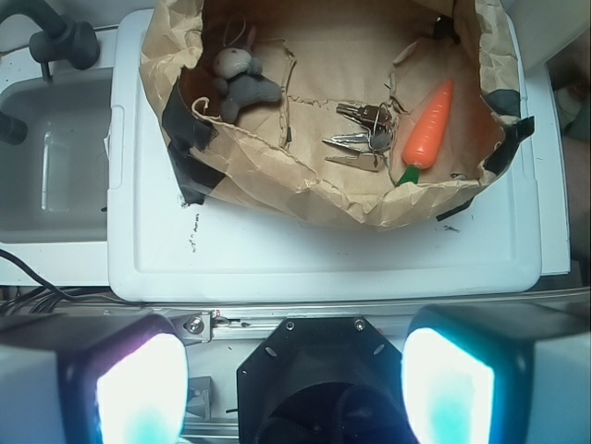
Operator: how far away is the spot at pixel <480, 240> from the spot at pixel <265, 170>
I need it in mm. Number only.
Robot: 228
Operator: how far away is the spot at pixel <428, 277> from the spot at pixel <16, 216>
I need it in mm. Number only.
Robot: 426
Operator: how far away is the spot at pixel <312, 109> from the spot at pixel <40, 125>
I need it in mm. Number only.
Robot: 296
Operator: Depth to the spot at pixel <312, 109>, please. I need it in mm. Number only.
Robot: 289
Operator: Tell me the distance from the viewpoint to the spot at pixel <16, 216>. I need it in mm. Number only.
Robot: 307
